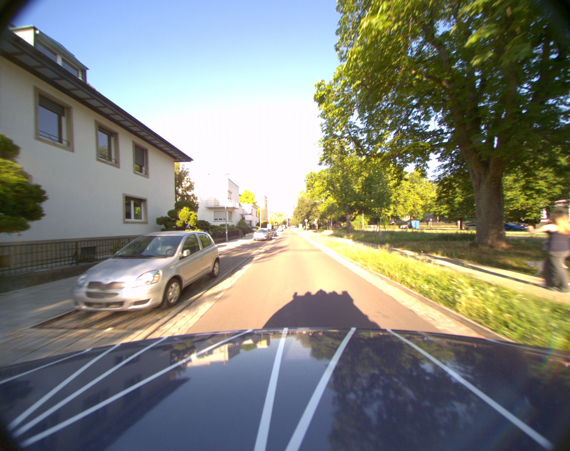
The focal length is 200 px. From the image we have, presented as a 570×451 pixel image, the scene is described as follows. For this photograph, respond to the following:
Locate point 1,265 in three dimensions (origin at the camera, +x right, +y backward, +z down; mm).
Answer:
(-9604, -6765, 1260)

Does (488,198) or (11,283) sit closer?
(11,283)

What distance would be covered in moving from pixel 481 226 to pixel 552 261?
553 centimetres

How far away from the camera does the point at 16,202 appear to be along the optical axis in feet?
16.0

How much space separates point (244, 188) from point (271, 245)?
56969 mm

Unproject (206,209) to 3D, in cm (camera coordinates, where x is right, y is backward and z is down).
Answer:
(-1292, -3251, -300)

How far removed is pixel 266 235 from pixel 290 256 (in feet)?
37.6

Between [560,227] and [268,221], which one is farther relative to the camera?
[268,221]

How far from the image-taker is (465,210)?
41.5 m

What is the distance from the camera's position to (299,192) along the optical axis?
209 feet

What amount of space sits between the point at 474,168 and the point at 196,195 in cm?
2719

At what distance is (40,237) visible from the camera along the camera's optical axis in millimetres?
7743

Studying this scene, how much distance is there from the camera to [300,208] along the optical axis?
60.3 m

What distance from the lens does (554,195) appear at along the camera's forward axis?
938 inches

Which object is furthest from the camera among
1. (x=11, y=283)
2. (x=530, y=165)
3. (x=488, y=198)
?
(x=530, y=165)

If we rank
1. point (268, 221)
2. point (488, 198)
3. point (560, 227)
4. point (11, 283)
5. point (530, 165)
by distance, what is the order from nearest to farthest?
point (560, 227) → point (11, 283) → point (488, 198) → point (530, 165) → point (268, 221)

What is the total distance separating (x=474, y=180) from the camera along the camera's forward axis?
347 inches

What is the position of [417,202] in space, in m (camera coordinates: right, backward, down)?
(36.82, -56.02, -6.91)

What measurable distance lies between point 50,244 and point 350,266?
12.3 meters

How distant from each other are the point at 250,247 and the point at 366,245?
946 centimetres

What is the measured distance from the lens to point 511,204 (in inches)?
1058

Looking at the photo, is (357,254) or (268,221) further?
(268,221)

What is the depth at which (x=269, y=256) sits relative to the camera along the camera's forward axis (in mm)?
11679
